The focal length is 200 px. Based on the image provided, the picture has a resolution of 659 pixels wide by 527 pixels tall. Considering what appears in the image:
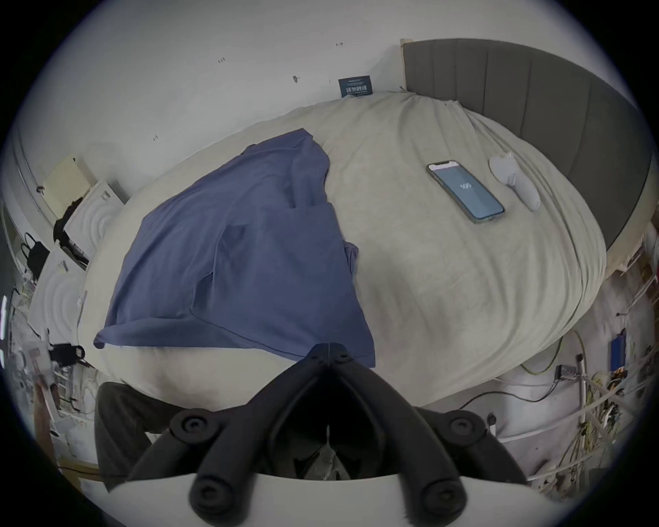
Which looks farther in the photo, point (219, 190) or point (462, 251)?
point (219, 190)

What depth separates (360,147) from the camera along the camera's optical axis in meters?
0.363

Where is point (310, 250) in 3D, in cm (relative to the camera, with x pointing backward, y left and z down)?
(-23.7, 2.3, -1.6)

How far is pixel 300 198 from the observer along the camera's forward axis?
30.4 centimetres

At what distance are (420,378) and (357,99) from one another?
992mm

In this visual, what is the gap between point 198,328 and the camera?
213 mm

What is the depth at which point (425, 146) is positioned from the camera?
0.325 meters

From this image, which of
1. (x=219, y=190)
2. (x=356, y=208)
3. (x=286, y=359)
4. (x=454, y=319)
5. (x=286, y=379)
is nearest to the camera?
(x=286, y=379)

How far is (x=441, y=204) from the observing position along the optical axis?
0.242 metres

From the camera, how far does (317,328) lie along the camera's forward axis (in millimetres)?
182

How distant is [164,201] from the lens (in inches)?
19.01

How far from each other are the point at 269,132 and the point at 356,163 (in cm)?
46.6

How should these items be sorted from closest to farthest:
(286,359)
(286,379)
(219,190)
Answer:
(286,379) → (286,359) → (219,190)

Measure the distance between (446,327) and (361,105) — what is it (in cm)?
77.9

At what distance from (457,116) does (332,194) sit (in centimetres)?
47.2

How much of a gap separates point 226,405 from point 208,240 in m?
0.265

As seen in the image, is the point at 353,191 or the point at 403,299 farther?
the point at 353,191

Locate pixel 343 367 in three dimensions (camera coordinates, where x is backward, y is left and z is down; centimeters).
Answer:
(-8.0, -0.6, 4.7)

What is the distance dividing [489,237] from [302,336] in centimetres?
26.2

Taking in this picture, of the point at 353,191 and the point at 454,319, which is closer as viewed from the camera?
the point at 454,319

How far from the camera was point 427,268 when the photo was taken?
0.199 m

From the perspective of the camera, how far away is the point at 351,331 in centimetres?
17.9

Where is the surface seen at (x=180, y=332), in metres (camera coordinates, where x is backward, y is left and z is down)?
(-0.214, 0.212, 0.098)
